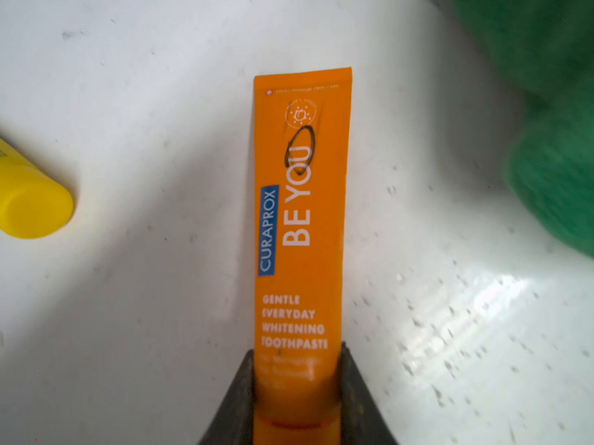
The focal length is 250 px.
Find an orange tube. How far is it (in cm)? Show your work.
Position in the image: (302, 104)
Edges: (257, 256), (342, 256)
Apparent size = 342 - 257 = 85 px
Actual size: about 3.1 cm
Depth = focal length * actual size / apparent size = 250 * 3.1 / 85 = 9.1 cm
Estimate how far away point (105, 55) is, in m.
0.13
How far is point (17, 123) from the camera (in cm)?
14.3
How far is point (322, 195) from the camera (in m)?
0.09
